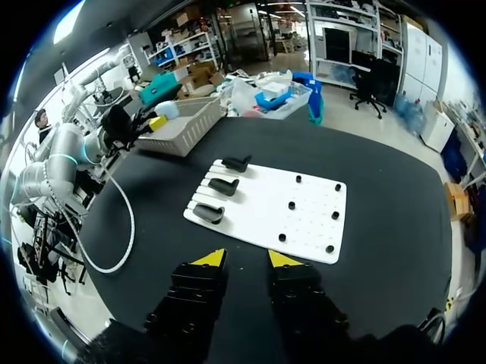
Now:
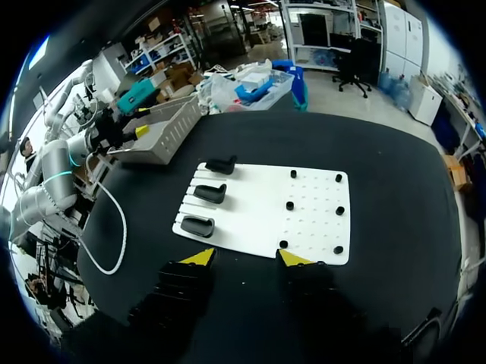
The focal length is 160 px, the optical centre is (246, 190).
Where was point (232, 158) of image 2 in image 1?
[247, 158]
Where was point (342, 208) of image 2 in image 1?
[337, 214]
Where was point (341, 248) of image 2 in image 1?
[332, 247]
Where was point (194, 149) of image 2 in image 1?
[211, 146]
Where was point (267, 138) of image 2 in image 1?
[279, 145]
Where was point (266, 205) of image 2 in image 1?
[271, 203]
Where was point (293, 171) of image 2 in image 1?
[298, 177]
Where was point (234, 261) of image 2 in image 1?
[236, 248]
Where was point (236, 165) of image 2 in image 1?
[249, 165]
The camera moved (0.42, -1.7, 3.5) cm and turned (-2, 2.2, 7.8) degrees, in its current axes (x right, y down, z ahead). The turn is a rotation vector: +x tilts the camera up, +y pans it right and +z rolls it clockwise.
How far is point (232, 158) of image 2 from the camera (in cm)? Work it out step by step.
Match in image 1: (247, 158)
Lens distortion: small
Corrected for the turn = (247, 158) rotated by (2, -2.2, -7.8) degrees = (236, 153)
Disparity in y = 153 - 158 = -5 px, too small to triangulate
Estimated depth ≈ 28.3 cm
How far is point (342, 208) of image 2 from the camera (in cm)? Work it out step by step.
Match in image 1: (337, 214)
Lens distortion: too large to triangulate
Estimated depth ≈ 20.7 cm
